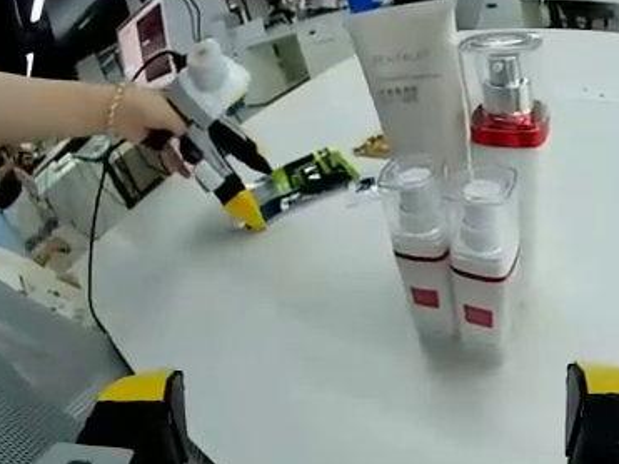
Which is nearest the camera out of the surface at x=304, y=52 and the surface at x=429, y=149? Return JSON.
=> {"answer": "surface at x=429, y=149"}
Which is nearest the camera out of the surface at x=214, y=246 and the surface at x=145, y=222? Return JSON.
=> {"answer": "surface at x=214, y=246"}
Which is nearest the camera out of the surface at x=231, y=399 and the surface at x=199, y=124? Return JSON.
=> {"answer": "surface at x=231, y=399"}
Give the depth of the surface at x=386, y=119 relative to the camera. In metres, please. Return JSON.
=> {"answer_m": 0.186}
